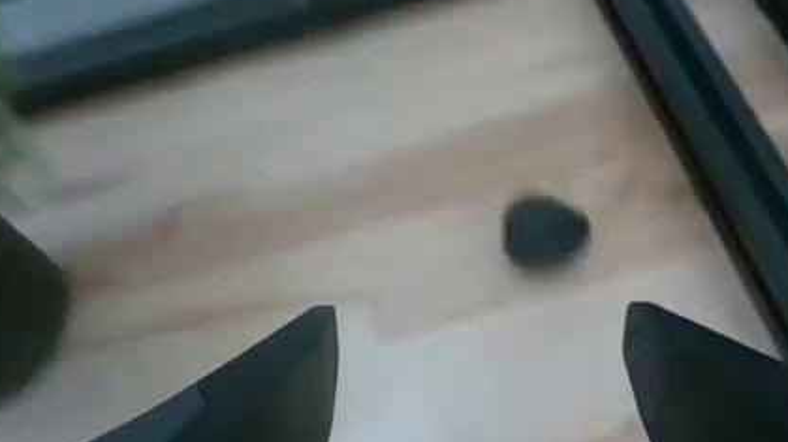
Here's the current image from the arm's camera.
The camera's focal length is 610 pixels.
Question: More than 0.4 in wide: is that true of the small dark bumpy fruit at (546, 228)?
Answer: Yes.

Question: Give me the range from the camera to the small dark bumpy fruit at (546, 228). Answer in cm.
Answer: Around 19.1 cm.

